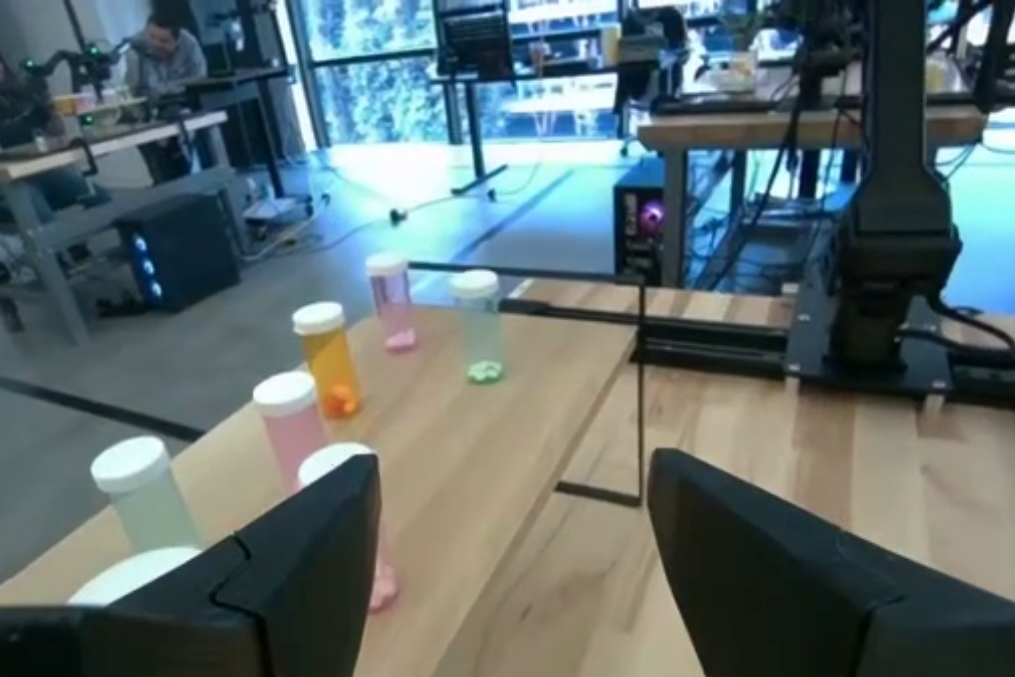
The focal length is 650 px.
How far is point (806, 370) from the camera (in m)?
0.576
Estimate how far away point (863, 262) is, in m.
0.527
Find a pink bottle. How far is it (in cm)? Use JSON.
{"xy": [288, 390], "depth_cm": 27.9}
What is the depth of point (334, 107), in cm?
496.8
